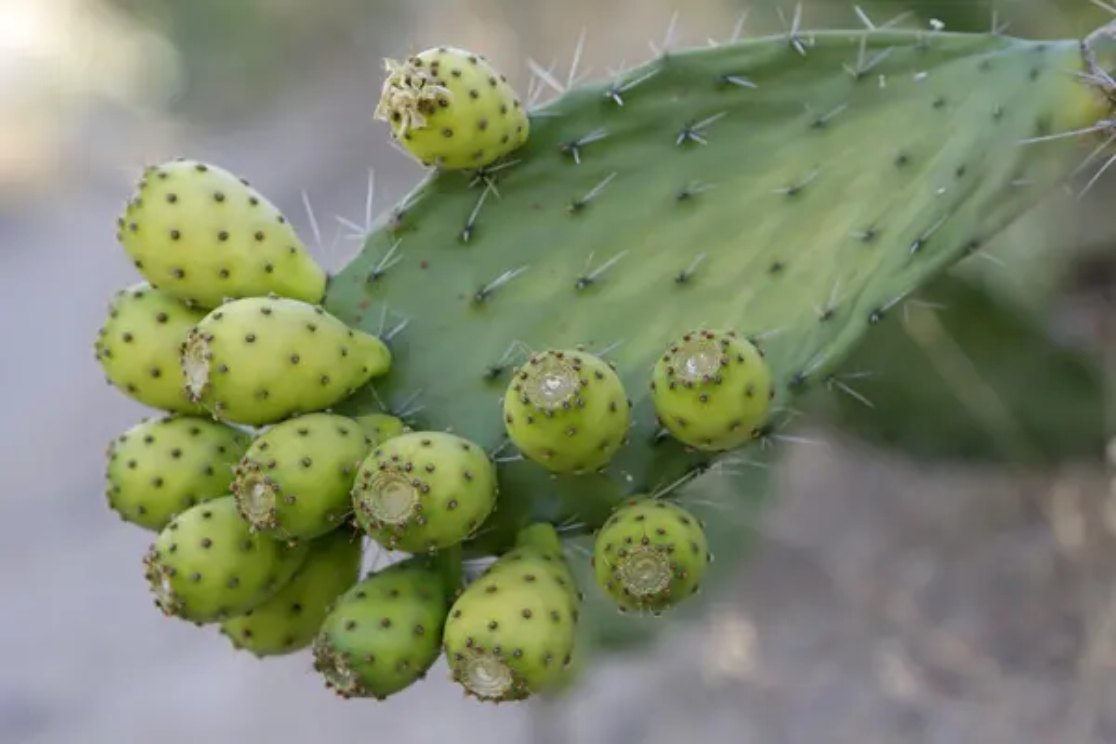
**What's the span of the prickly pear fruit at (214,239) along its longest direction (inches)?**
~2.8 in

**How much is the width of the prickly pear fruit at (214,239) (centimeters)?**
~4.4 cm

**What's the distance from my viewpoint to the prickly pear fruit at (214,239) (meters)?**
~0.617 m

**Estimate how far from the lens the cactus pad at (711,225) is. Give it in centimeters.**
~67.2 cm

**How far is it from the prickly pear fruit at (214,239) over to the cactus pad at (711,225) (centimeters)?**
~17.8 cm

